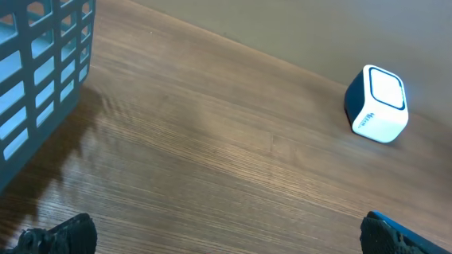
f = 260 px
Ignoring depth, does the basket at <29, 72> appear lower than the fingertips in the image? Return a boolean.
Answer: False
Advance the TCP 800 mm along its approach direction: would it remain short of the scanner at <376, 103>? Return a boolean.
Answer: False
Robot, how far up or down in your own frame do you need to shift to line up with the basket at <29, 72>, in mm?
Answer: up 35
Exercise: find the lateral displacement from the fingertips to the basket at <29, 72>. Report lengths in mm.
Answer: left 133
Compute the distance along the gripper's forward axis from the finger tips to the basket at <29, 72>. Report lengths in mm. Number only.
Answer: 101
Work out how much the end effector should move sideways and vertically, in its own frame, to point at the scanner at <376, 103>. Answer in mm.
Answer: right 251, down 72
